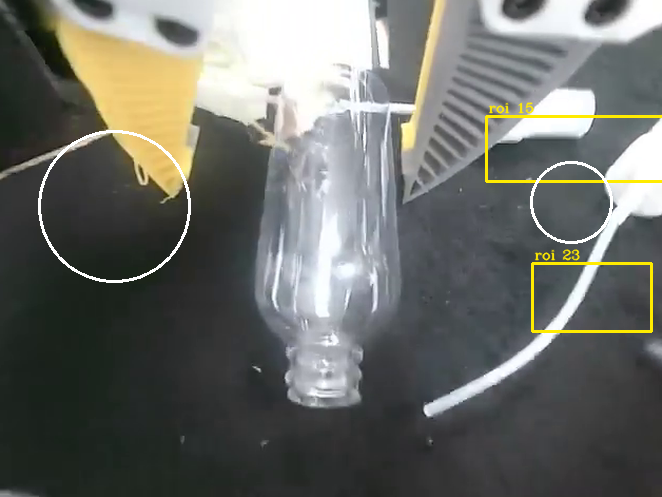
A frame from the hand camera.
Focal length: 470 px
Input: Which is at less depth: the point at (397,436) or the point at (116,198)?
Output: Pretty sure it's the point at (397,436).
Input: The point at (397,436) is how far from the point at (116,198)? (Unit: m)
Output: About 0.140 m, straight-line.
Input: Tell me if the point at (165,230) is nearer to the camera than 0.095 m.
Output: No.
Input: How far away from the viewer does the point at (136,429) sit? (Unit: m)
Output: The point at (136,429) sits about 0.156 m away.
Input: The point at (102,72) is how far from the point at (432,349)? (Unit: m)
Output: Somewhere around 0.129 m.
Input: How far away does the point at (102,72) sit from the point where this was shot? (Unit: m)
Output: Roughly 0.086 m from the viewpoint.
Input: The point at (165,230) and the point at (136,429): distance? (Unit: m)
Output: My estimate is 0.073 m.
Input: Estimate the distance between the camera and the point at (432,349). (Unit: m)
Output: Estimated at 0.166 m.
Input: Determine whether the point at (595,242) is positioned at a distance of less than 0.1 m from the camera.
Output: No.
